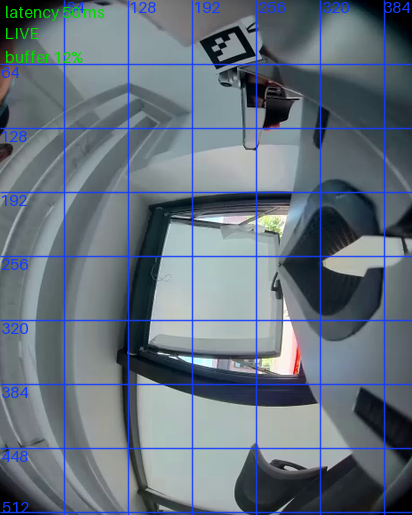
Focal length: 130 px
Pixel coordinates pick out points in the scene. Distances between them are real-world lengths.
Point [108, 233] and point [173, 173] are 41.7 cm apart.
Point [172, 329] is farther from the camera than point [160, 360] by 17.3 cm.
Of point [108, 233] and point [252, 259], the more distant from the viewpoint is point [252, 259].
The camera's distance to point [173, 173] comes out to 58.7 cm.
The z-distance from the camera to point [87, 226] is 46.8 cm.
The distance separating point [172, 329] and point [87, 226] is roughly 65.8 cm.
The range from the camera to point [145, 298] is 61.6 cm.
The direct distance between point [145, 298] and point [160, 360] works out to 30.0 cm.
